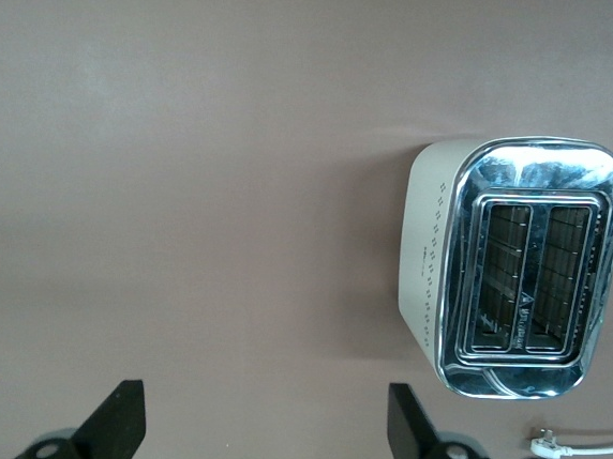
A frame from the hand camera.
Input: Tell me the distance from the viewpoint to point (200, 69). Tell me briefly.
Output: Roughly 0.503 m from the viewpoint.
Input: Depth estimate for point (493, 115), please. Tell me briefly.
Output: It's about 0.521 m away.
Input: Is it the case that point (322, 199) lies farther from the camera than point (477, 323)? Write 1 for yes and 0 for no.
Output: 1
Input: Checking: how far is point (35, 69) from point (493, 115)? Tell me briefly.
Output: ~0.565 m
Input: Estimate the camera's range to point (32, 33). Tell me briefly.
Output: Maybe 0.492 m.
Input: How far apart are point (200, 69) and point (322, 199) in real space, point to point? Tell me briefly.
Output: Roughly 0.218 m in a straight line.
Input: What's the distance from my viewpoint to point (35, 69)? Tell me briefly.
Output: I'd estimate 0.499 m.
